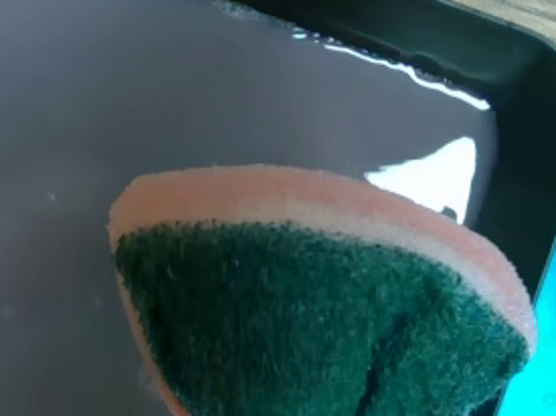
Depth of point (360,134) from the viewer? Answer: ~0.202 m.
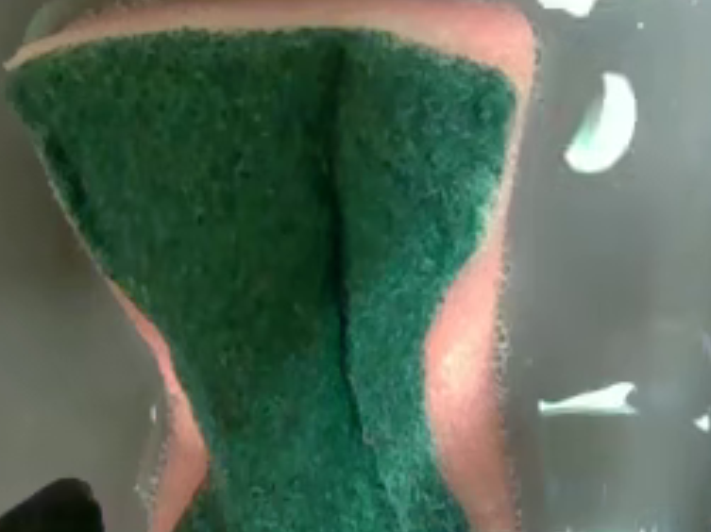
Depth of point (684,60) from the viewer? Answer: ~0.103 m.
